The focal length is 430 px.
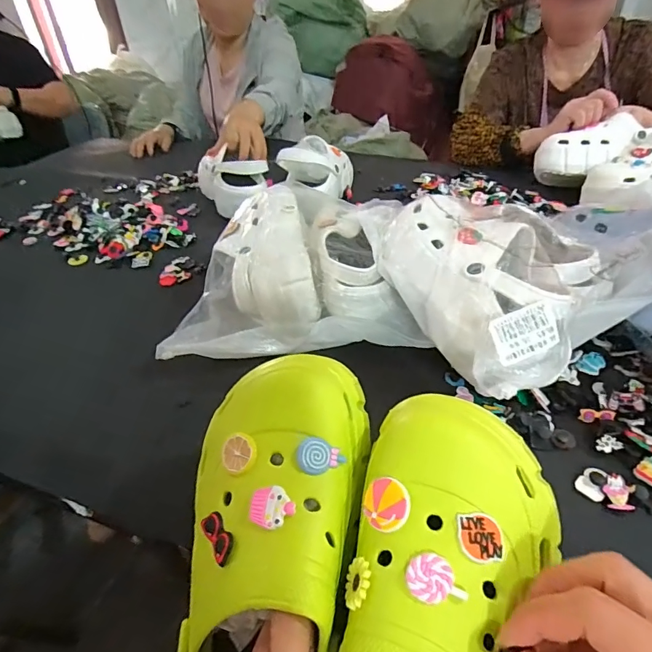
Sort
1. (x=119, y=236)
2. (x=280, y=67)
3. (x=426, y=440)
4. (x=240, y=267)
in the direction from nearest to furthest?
(x=426, y=440) < (x=240, y=267) < (x=119, y=236) < (x=280, y=67)

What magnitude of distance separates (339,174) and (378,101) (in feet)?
5.166

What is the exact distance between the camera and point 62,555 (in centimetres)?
97.5

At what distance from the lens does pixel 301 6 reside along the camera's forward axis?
2379mm

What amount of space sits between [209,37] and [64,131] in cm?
69.2

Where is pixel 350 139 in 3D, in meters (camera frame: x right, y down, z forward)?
(0.109, -0.811, 1.863)

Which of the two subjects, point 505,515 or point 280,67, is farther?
point 280,67

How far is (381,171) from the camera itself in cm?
96.8

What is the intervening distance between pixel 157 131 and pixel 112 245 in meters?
0.641

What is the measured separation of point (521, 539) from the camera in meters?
0.223

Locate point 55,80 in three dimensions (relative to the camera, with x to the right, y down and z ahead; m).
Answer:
(-0.922, -0.836, 1.458)

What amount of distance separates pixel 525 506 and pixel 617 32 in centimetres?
112.0

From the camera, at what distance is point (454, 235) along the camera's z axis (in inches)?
17.47

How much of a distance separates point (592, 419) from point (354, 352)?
35.9 cm

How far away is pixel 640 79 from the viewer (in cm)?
92.0

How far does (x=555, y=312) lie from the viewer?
0.367 meters

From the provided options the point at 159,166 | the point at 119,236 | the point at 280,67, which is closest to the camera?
the point at 119,236

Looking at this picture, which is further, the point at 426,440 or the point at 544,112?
the point at 544,112

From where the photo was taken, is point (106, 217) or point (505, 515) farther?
point (106, 217)

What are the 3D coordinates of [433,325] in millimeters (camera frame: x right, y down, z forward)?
(108, 0, 430)

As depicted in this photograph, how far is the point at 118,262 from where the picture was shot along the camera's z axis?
687 mm

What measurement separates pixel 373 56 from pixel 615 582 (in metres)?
2.405

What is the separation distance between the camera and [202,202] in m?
0.898
